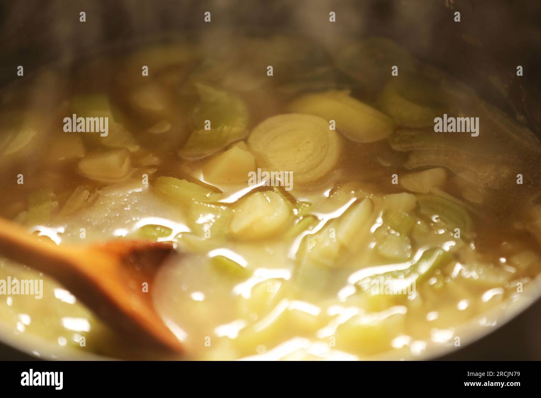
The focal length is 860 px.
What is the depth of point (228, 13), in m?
0.297
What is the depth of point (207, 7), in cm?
29.5
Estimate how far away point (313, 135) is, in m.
0.266
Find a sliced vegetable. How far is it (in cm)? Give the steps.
Position in the image: (346, 115)
Edges: (296, 98), (393, 131)
Span in pixels = √((393 - 296)² + (131 - 98)²) = 102 px
Real span ≈ 3.2 cm
Distance from the camera = focal length × real span / span in pixels = 860 × 3.2 / 102 = 27.0 cm
